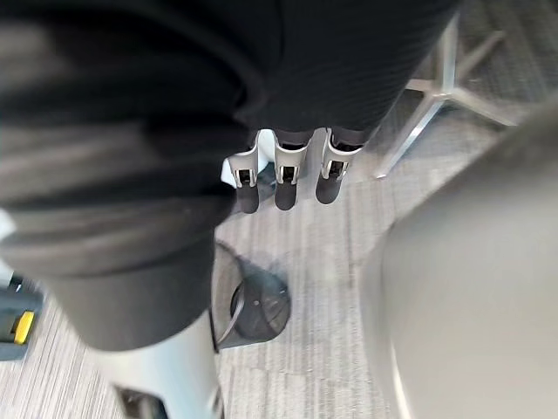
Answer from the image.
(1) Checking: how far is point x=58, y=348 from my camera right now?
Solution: approximately 41.7 inches
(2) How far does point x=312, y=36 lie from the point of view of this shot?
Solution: approximately 2.0 inches
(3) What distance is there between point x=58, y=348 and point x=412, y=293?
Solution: approximately 55.1 inches
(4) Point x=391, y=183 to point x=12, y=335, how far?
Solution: approximately 58.9 inches
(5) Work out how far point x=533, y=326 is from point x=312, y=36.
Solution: approximately 4.3 inches
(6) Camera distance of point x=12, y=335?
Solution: approximately 41.1 inches
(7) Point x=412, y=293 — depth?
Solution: approximately 4.5 inches
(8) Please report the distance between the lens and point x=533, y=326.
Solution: approximately 3.3 inches
